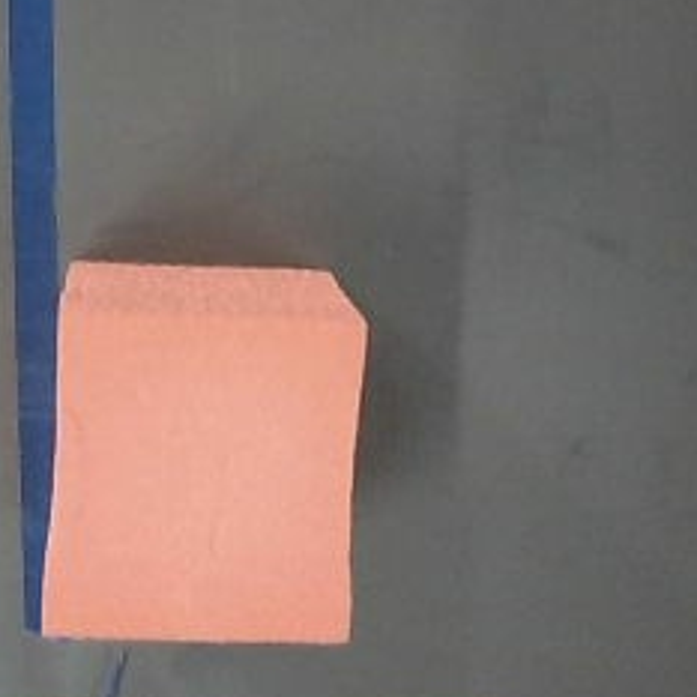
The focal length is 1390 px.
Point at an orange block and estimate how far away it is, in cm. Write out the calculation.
Pixel: (207, 381)
Edge pixels: (58, 445), (350, 463)
Size in the image = sqrt((350 - 58)**2 + (463 - 445)**2) = 293 px
Physical size ~ 5.5 cm
Depth = focal length * physical size / size in the image = 1390 * 5.5 / 293 = 26.1 cm
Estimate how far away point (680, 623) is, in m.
0.328
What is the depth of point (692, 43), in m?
0.310
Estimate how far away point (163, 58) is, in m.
0.307
